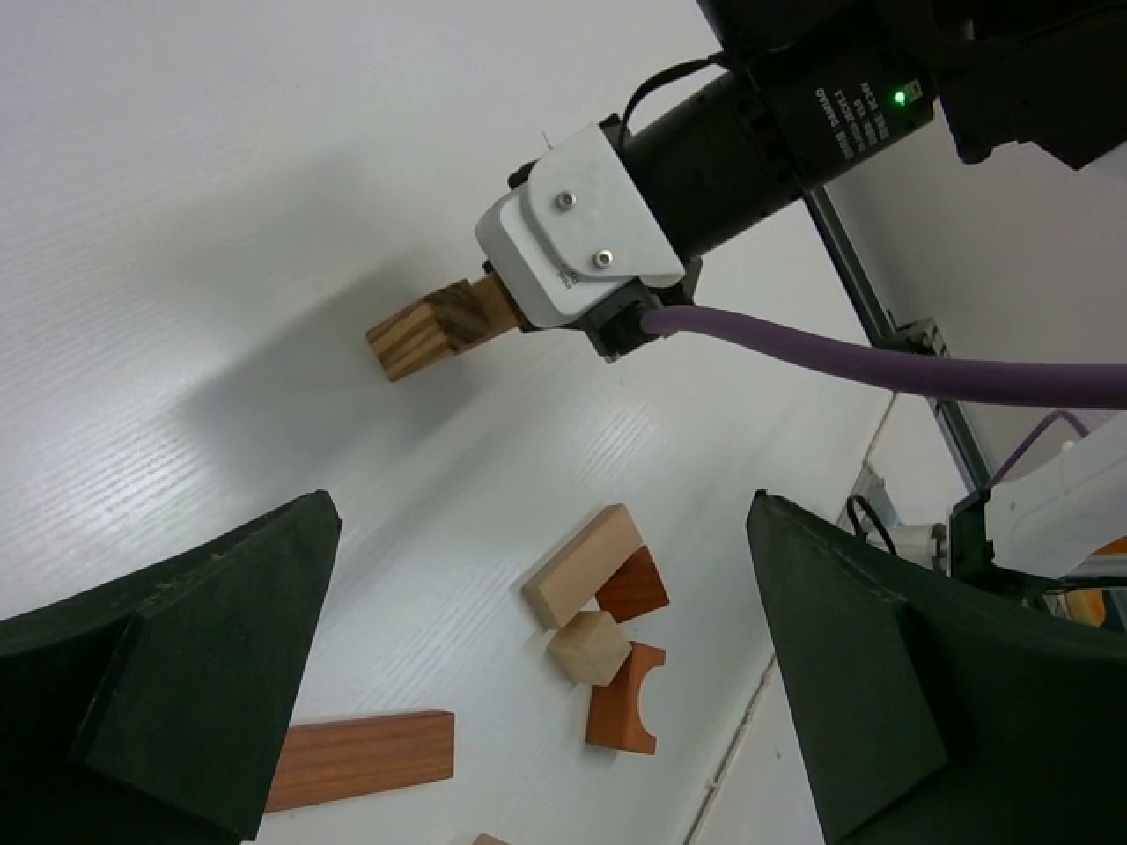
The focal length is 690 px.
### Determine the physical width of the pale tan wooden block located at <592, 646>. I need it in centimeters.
3.8cm, roughly.

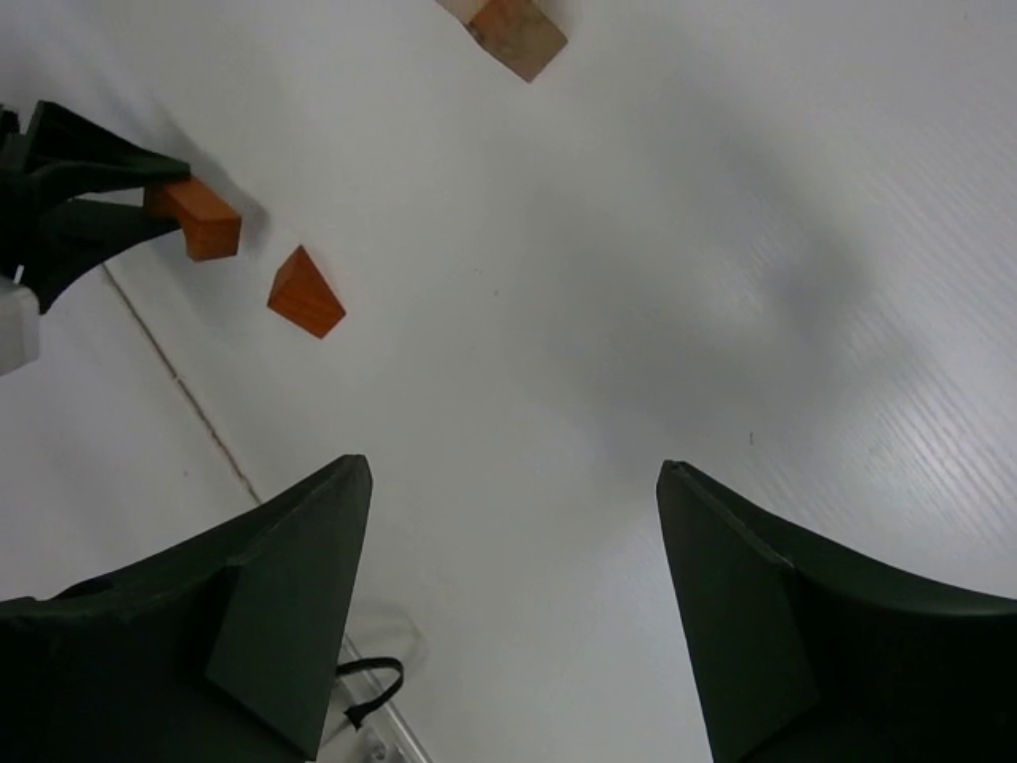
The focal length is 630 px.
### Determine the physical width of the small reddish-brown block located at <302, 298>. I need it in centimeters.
3.4cm, roughly.

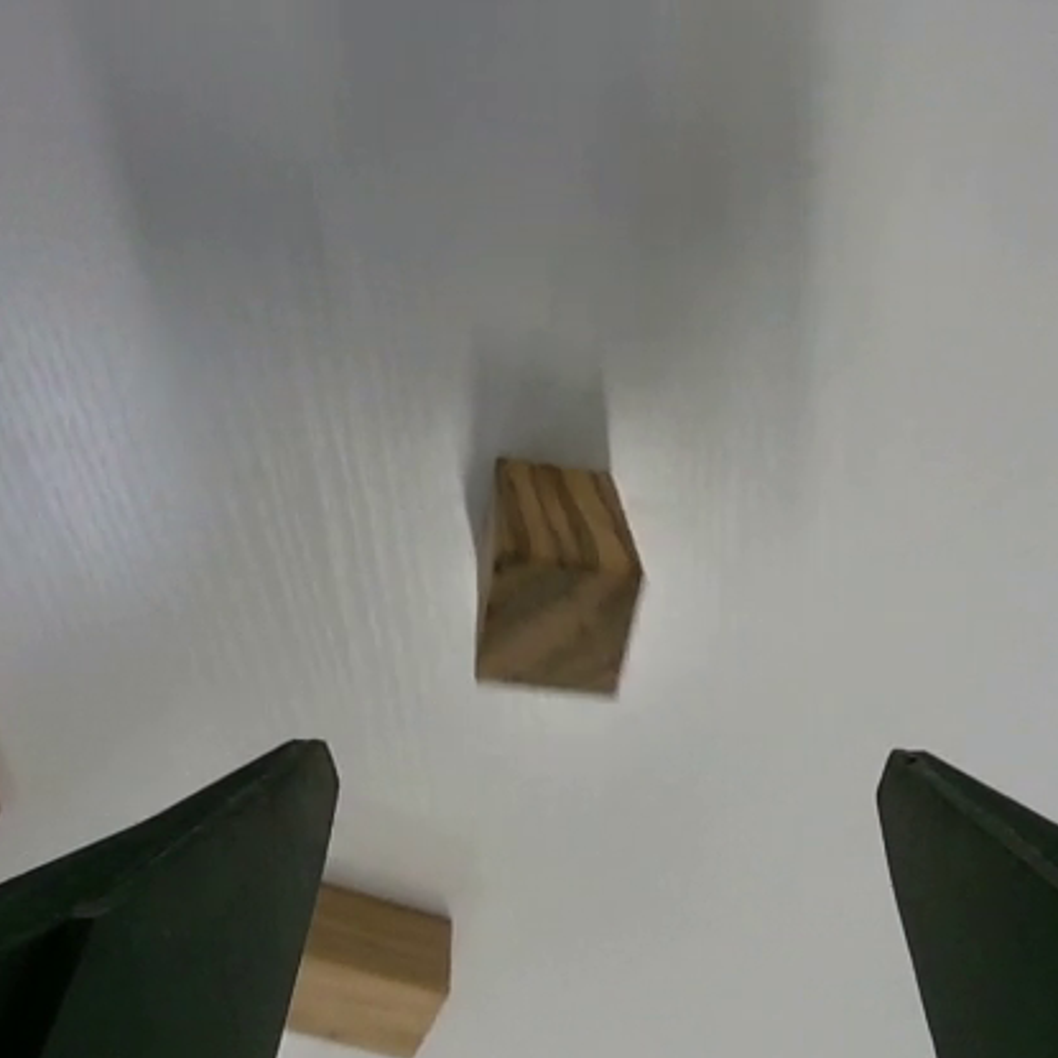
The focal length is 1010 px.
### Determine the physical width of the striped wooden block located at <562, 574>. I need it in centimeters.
3.1cm, roughly.

